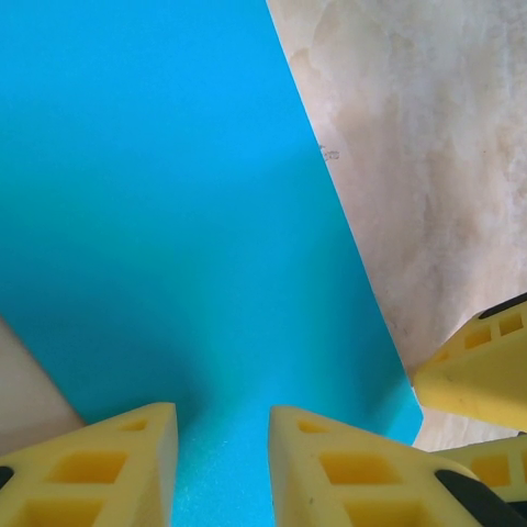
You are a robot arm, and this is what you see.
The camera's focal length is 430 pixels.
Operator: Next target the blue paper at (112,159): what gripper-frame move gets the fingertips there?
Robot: Move 0.9 inches left, 2.1 inches up and 0.8 inches forward.
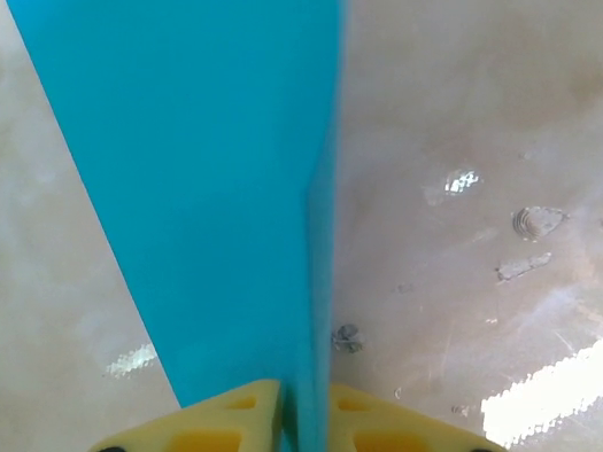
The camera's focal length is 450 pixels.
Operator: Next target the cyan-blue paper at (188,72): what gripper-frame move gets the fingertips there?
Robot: Move 1.0 inches left, 2.4 inches up and 1.7 inches forward.
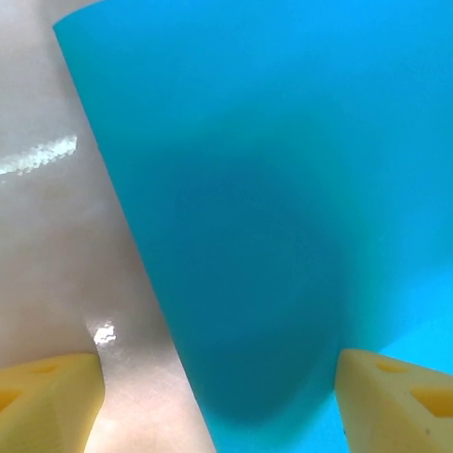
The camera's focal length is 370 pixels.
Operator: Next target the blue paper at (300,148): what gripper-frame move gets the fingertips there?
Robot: Move 0.7 inches right, 2.1 inches up and 0.5 inches forward.
